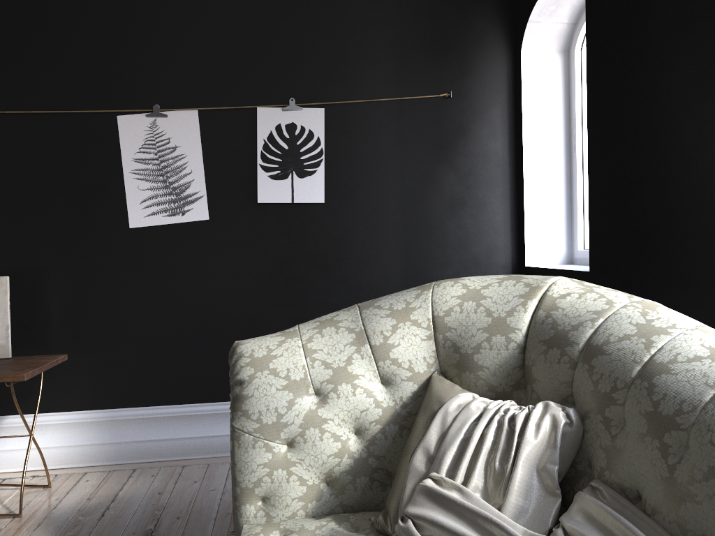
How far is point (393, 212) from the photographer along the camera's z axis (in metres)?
3.83

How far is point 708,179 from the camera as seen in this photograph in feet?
7.02

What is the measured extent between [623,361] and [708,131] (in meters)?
1.10

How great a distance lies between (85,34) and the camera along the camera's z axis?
3579 millimetres

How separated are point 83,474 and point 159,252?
135cm

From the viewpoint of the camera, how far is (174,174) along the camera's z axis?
3673 millimetres

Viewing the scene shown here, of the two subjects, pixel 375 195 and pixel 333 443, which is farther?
pixel 375 195

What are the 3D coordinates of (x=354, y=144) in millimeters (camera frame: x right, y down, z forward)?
(-19, -832, 3780)

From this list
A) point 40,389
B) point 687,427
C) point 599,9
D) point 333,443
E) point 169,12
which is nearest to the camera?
point 687,427

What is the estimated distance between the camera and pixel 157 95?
11.9 ft

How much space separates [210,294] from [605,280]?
2215 millimetres

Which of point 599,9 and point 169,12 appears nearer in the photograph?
point 599,9

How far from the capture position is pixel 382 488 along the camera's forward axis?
1954 mm

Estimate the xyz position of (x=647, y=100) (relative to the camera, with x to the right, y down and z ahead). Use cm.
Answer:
(116, -72, 248)

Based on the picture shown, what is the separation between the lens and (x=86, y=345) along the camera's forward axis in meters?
3.67

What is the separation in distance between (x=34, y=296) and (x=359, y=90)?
2.28 meters

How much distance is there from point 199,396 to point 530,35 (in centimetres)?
296

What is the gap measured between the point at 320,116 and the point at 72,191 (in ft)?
4.97

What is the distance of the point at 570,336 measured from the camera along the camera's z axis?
1.69 meters

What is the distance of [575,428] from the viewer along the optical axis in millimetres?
1537

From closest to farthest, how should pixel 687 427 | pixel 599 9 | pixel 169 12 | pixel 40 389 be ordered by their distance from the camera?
pixel 687 427 → pixel 599 9 → pixel 40 389 → pixel 169 12

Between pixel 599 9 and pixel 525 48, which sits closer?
pixel 599 9

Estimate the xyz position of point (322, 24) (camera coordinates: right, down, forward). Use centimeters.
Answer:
(-21, -154, 372)
